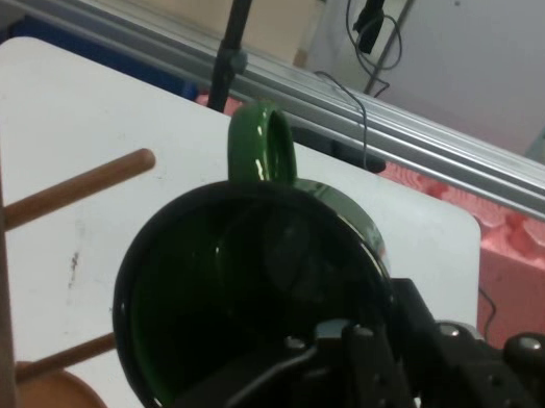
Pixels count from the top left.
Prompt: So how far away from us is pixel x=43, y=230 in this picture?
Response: 58.9 cm

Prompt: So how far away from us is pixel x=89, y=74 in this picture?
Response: 75.3 cm

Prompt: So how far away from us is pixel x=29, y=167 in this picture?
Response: 63.5 cm

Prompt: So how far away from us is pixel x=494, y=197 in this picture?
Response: 97.9 cm

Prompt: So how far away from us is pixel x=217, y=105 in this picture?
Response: 84.0 cm

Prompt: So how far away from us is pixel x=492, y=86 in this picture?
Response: 107.5 cm

